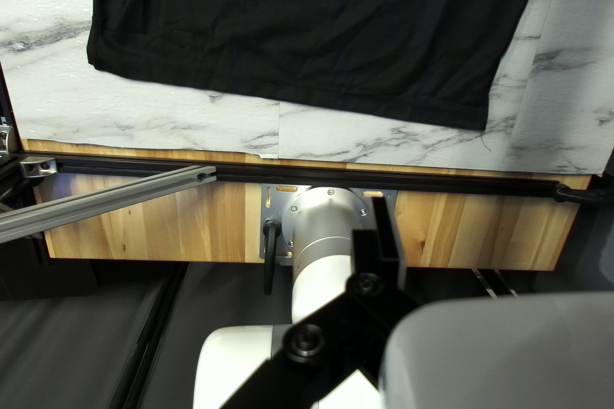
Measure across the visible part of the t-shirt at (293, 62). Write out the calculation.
True size ≈ 47.2 cm
Opposite edges: (89, 62), (498, 62)
Size in the image = 498 - 89 = 409 px
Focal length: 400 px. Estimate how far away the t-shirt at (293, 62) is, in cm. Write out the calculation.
Distance = focal length · true size / size in the image = 400 · 47.2 / 409 = 46.2 cm
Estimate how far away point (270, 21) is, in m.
0.447
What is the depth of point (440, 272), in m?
0.663
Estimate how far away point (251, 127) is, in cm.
50.2
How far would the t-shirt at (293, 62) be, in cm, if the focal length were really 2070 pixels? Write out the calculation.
Distance = focal length · true size / size in the image = 2070 · 47.2 / 409 = 238.9 cm
